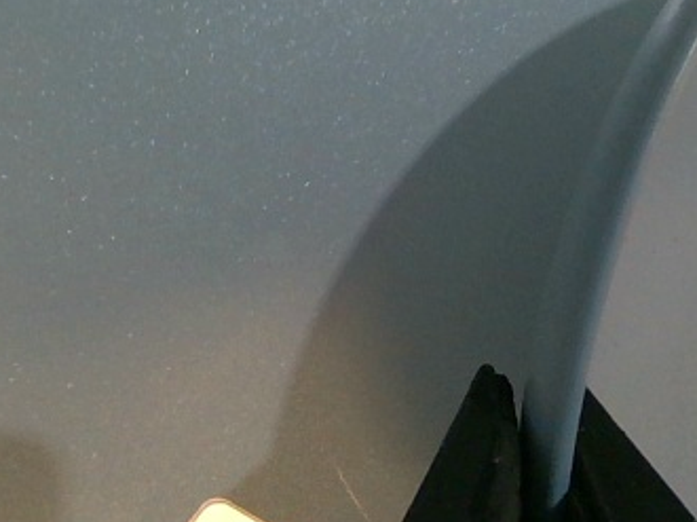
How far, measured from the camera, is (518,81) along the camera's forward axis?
13.7 centimetres

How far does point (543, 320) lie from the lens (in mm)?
88

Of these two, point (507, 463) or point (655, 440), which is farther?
point (655, 440)

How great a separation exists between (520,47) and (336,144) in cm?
3.5

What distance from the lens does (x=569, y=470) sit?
0.259ft

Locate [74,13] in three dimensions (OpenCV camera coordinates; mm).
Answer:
(-38, -35, 122)

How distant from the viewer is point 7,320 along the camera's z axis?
4.92 inches

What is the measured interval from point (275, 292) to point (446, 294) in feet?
0.091

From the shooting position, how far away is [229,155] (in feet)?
0.425

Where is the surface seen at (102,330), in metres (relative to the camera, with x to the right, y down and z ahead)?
(-0.035, 0.010, 0.128)

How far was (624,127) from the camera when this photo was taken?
0.083 metres

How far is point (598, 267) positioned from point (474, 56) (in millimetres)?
62

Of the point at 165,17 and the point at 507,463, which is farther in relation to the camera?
the point at 165,17

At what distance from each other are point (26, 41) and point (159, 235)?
0.033 m

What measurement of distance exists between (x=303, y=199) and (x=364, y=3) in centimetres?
3.2

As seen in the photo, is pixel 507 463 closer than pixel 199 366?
Yes

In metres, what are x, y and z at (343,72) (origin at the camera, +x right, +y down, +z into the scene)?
(-0.001, -0.029, 0.132)

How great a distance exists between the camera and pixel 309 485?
139 millimetres

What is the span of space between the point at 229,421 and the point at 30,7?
0.067 metres

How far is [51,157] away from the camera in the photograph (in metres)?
0.124

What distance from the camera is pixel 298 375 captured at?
0.447 ft
